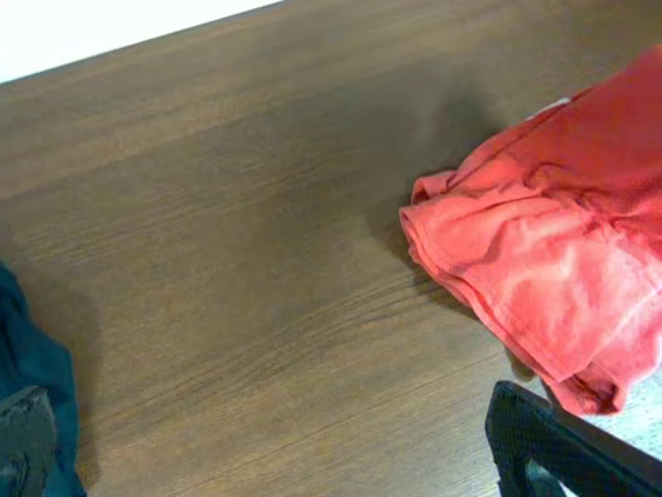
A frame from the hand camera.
(1) What left-right shift would put the TCP in line with the navy garment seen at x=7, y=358?
a: right 23cm
b: left 23cm
Solution: b: left 23cm
(2) What is the distance that the fingertips are from the cloth seen at x=559, y=232?
a: 29cm
b: 68cm
c: 44cm
Solution: c: 44cm
(3) What is the remaining forward travel for the fingers to reach the navy garment?
a: 23cm
b: 38cm
Solution: a: 23cm
